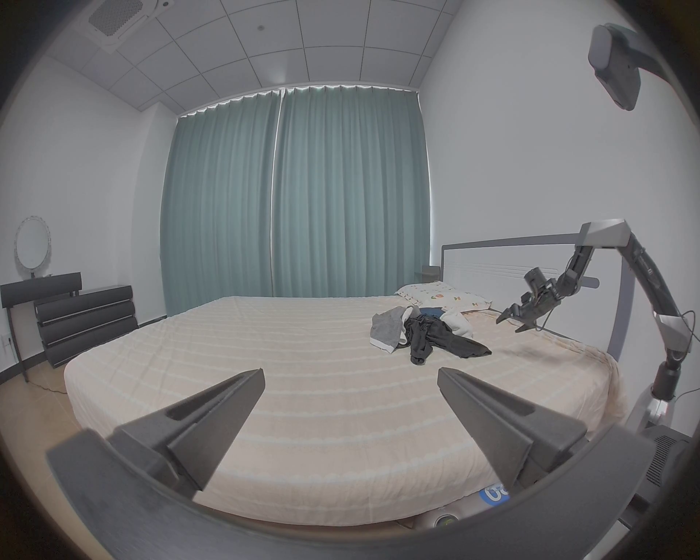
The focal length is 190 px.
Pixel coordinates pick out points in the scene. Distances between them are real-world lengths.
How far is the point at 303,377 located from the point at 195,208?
2431 millimetres

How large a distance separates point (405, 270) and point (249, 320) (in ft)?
5.308

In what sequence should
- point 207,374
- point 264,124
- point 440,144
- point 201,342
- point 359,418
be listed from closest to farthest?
point 359,418
point 207,374
point 201,342
point 440,144
point 264,124

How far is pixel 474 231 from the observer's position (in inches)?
46.82

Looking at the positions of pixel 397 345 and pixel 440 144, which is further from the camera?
pixel 440 144

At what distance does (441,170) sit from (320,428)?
2.086m

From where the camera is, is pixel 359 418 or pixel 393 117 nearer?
pixel 359 418

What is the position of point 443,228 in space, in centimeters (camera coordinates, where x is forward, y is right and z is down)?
(165.6, 89.8, -49.3)

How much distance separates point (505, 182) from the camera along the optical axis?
837 millimetres

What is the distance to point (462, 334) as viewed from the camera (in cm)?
70.3

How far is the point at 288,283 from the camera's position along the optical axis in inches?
77.34

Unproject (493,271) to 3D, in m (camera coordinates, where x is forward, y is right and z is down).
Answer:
(0.991, 0.894, -0.050)

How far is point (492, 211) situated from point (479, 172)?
1.050ft

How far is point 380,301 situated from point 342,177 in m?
1.349

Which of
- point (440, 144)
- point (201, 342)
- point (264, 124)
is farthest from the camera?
point (264, 124)

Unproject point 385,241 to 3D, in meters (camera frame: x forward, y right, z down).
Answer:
(1.956, 0.384, -0.404)

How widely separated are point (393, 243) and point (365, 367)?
160.6 cm

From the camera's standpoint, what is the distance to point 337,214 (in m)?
1.895

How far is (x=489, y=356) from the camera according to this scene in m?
0.547

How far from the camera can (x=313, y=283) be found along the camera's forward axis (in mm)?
1974

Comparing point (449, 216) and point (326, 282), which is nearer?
point (449, 216)

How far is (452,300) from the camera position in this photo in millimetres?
1069

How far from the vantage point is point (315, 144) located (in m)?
1.782
